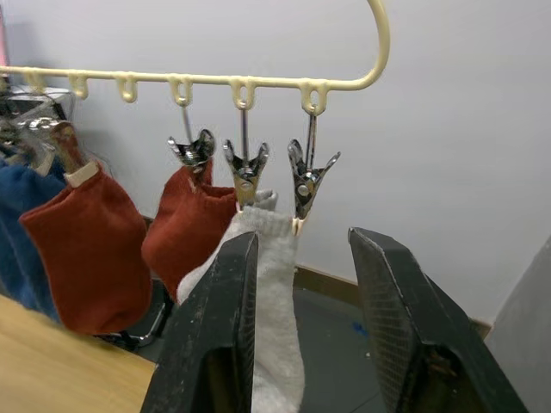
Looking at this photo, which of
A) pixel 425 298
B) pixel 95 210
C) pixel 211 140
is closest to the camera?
pixel 425 298

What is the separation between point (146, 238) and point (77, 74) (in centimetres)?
12.3

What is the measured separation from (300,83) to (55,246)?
0.232 meters

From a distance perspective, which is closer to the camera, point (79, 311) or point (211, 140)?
point (211, 140)

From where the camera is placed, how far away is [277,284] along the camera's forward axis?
196 mm

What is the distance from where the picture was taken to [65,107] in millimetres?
1058

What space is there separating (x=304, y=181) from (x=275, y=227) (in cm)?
3.0

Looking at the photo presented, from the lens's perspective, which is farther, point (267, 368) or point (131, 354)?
point (131, 354)

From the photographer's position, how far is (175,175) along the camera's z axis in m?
0.239

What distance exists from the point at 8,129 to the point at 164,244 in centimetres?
13.7

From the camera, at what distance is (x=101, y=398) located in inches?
11.43

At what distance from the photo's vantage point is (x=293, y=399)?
0.760ft

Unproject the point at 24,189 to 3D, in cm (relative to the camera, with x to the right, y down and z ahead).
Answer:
(-19.0, -1.1, 24.9)

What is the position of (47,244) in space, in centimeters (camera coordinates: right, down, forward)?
(-17.8, 3.1, 25.8)

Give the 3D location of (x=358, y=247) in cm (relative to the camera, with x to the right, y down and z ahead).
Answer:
(2.4, 1.2, 9.7)

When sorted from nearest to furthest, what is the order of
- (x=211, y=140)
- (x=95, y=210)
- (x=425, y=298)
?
(x=425, y=298) → (x=211, y=140) → (x=95, y=210)

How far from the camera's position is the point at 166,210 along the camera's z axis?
0.248 m

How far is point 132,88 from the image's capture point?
7.03 inches

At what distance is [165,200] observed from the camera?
0.814ft

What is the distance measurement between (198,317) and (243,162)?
0.401 feet

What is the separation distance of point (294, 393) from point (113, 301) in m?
0.196

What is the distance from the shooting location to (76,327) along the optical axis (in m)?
0.313

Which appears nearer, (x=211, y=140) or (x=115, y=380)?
(x=211, y=140)
